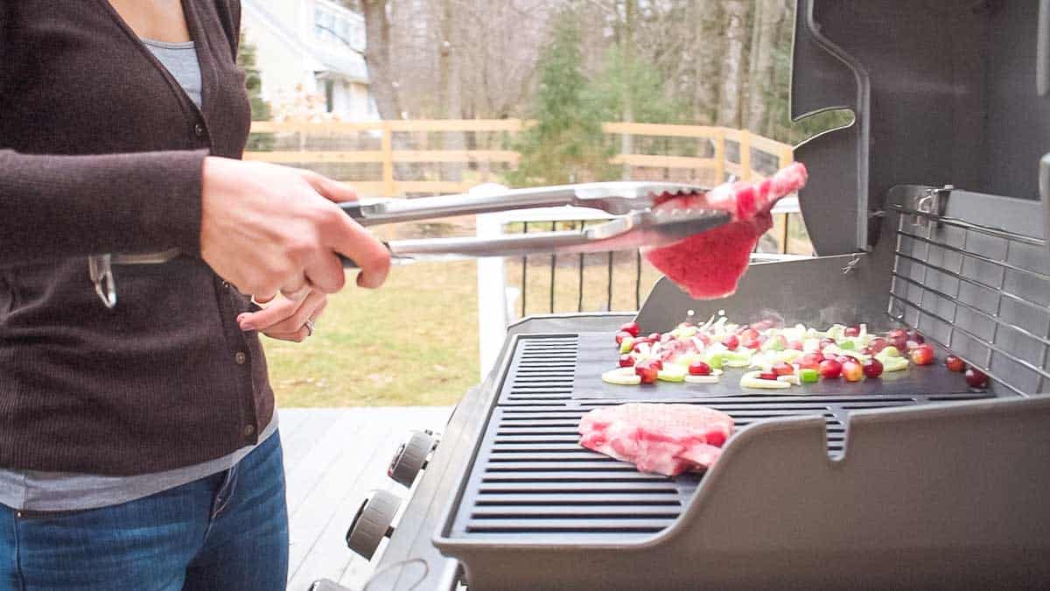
Query: Please estimate the real-world length of the metal tongs at 514,244, taking its longest visible dimension. Answer in m.
Result: 0.400 meters.
Query: What would you say the width of the metal tongs at 514,244 is? Answer in m.
Result: 0.043 meters.
Query: Give the depth of the metal tongs at 514,244 relative to the camera. Answer in m.
Result: 0.804 meters.
